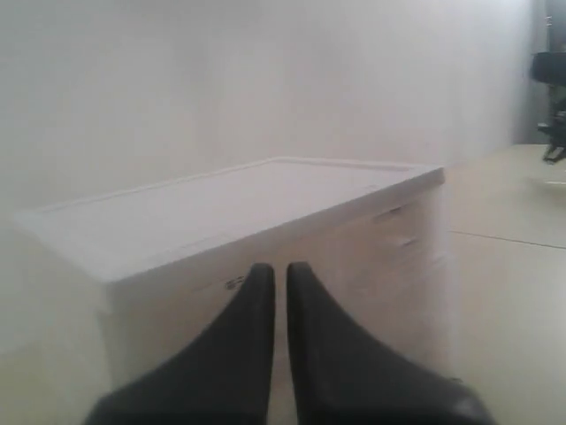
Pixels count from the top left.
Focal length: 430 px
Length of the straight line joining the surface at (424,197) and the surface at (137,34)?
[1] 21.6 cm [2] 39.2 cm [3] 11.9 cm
2
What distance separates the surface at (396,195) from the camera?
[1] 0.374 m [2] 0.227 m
1
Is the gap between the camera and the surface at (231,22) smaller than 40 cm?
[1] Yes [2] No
2
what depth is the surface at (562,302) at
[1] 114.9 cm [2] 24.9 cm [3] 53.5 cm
3
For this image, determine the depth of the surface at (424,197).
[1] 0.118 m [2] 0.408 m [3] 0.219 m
2
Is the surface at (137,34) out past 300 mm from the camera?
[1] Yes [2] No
1
